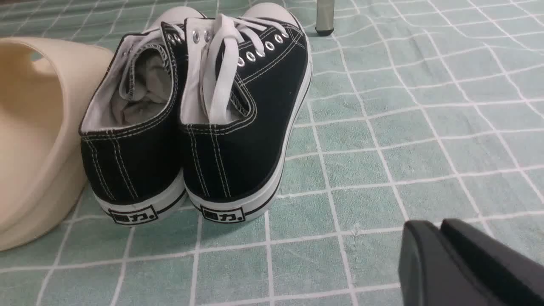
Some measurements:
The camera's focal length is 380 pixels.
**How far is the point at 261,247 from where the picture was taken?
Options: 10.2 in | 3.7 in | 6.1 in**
10.2 in

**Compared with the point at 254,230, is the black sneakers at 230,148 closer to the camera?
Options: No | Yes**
Yes

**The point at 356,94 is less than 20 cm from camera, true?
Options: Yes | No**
No

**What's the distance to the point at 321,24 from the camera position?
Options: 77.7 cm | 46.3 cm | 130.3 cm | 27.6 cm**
46.3 cm

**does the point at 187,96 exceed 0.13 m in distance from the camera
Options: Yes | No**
Yes

